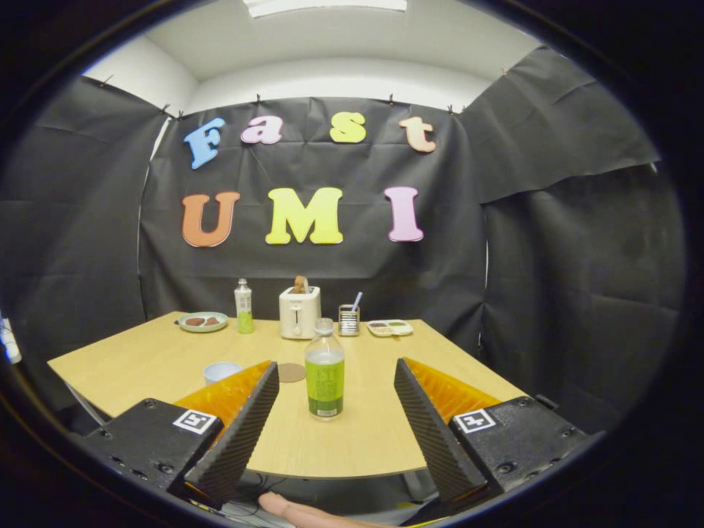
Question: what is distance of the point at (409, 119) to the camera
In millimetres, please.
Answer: Around 1103 millimetres.

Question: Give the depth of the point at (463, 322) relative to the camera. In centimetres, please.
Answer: Around 104 centimetres.

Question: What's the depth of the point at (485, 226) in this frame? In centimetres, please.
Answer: Around 106 centimetres.

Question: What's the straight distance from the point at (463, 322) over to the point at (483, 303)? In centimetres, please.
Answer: Around 15 centimetres.

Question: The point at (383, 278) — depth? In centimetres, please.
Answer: Around 106 centimetres.

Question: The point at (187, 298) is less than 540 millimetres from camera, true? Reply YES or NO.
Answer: NO.

